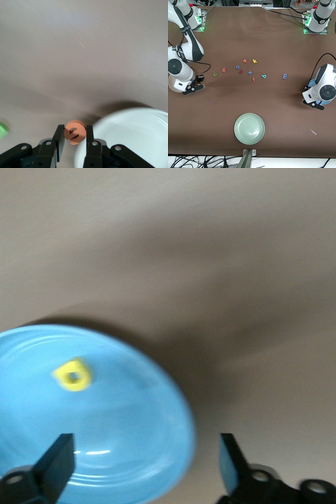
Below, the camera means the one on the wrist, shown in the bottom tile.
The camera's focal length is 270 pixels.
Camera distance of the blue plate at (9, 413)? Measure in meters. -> 0.235 meters.
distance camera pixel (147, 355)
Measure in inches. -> 8.4 inches.
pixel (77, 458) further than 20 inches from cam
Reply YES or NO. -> NO.
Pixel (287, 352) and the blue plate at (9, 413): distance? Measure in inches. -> 9.4 inches.
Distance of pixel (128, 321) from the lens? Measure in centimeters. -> 20.2 centimeters.
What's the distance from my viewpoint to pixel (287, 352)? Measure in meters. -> 0.207 meters.
